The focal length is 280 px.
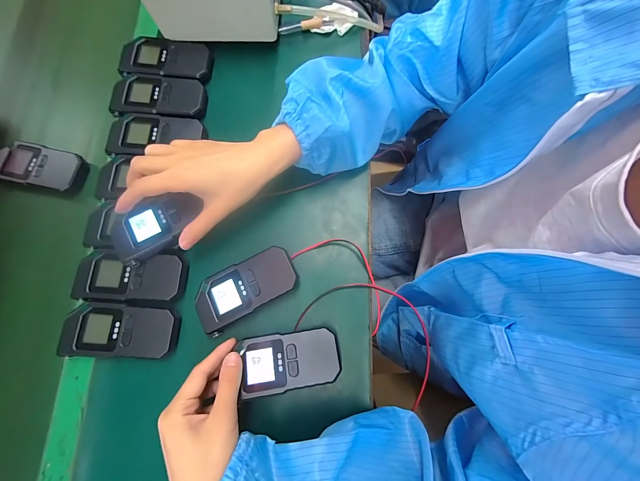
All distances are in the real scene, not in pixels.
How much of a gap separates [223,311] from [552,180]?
0.328m

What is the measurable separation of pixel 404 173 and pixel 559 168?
0.306 meters

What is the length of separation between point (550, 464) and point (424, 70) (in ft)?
1.116

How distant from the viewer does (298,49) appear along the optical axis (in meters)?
0.405

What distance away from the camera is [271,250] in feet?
1.013

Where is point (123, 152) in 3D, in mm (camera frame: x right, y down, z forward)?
(-245, -109, 347)

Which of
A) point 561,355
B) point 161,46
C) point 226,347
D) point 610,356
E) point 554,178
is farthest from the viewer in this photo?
point 161,46

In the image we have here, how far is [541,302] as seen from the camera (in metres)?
0.212

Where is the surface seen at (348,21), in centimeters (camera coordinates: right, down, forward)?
(4.0, -30.9, 39.1)

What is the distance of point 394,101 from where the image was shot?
300 millimetres

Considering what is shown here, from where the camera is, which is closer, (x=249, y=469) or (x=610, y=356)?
(x=610, y=356)

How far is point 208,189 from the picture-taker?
11.00 inches

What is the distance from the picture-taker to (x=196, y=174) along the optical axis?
10.65 inches

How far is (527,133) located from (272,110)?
32.8 centimetres

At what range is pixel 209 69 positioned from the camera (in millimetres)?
385

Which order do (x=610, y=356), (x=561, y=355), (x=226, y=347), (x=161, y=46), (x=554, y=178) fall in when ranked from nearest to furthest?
(x=610, y=356)
(x=561, y=355)
(x=554, y=178)
(x=226, y=347)
(x=161, y=46)

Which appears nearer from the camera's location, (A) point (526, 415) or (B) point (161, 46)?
(A) point (526, 415)

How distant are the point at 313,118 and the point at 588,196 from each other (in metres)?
0.221

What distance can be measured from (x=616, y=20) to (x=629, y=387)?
201 mm

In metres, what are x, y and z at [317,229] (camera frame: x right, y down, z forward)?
(-0.003, -0.013, 0.344)

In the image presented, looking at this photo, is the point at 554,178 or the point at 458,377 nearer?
the point at 554,178

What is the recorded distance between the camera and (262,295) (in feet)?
0.983
